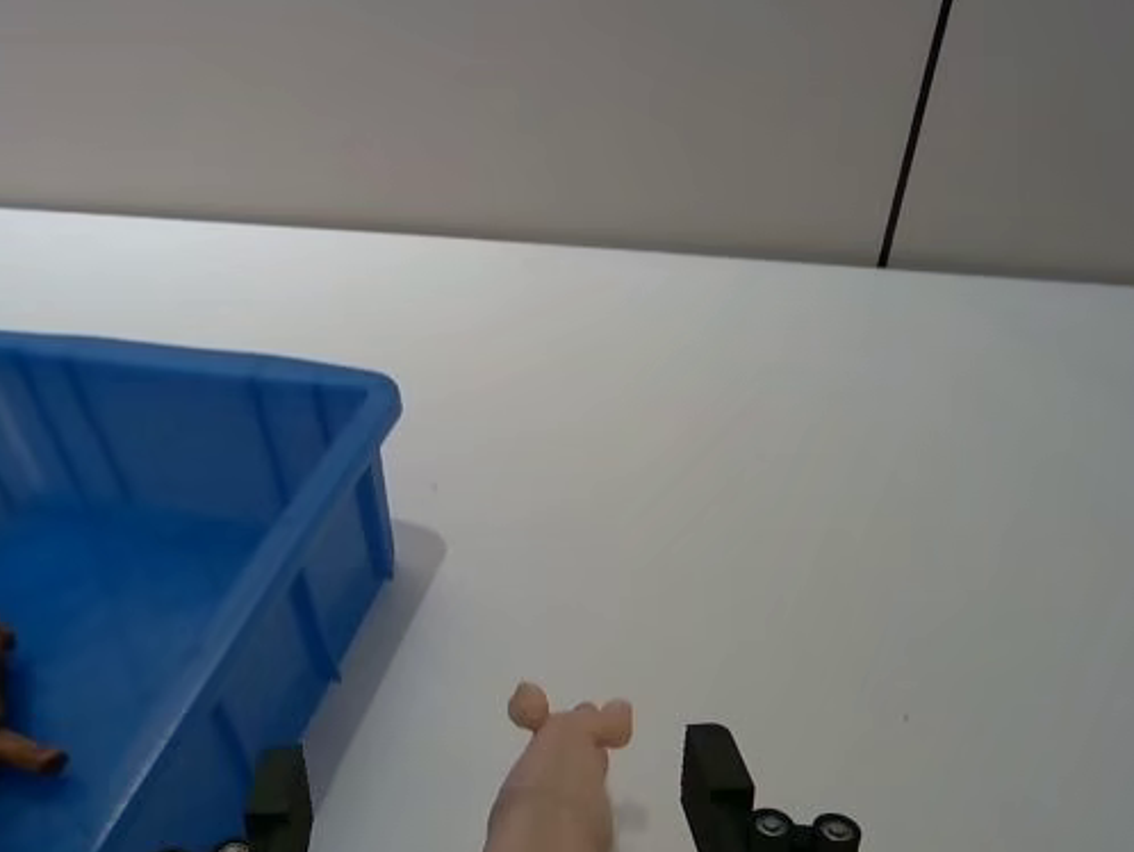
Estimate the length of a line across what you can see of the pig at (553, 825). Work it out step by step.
Physical size ≈ 2.8 cm
Opposite edges: (490, 814), (614, 836)
Size in the image = √((614 − 490)² + (836 − 814)²) = 126 px
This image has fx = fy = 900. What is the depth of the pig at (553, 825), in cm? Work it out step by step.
Depth = focal length × physical size / size in the image = 900 × 2.8 / 126 = 20.0 cm
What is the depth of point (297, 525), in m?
0.238
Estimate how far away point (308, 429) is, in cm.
30.0
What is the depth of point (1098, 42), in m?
0.361
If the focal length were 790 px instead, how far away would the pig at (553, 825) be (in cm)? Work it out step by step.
Depth = focal length × physical size / size in the image = 790 × 2.8 / 126 = 17.6 cm
